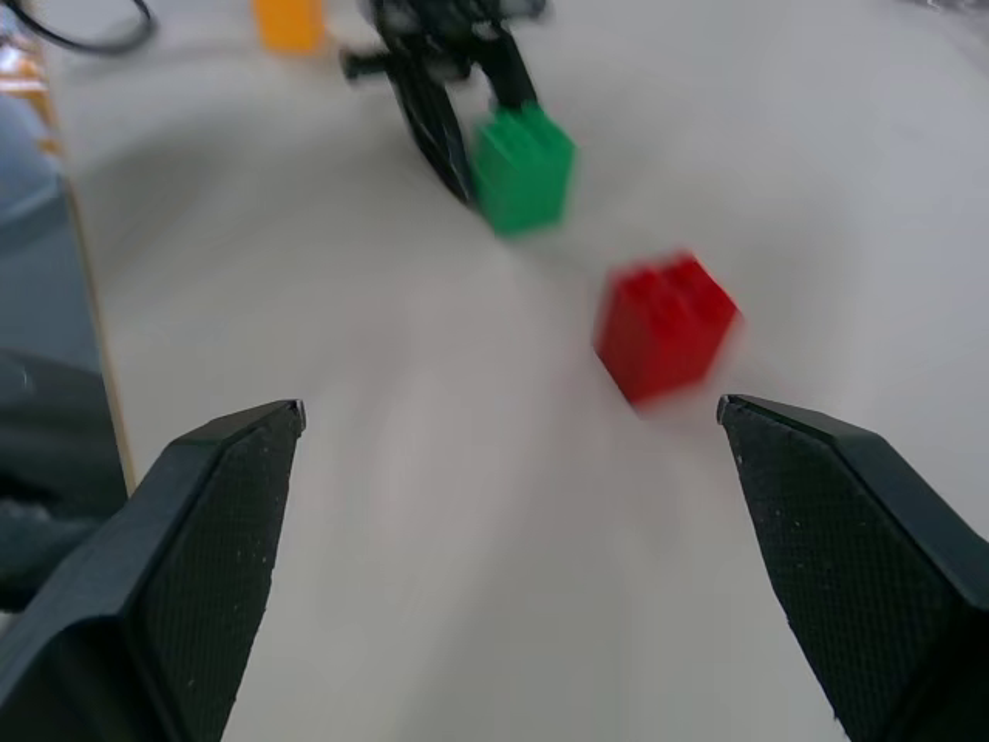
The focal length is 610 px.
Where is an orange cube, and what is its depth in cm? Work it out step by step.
Location: (286, 23)
Opposite edges: (257, 27), (323, 27)
Span in the image = 323 - 257 = 66 px
Physical span: about 3.6 cm
Distance = focal length * physical span / span in the image = 610 * 3.6 / 66 = 33.3 cm
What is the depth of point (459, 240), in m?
0.265
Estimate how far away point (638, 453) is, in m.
0.200
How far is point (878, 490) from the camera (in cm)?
6.7
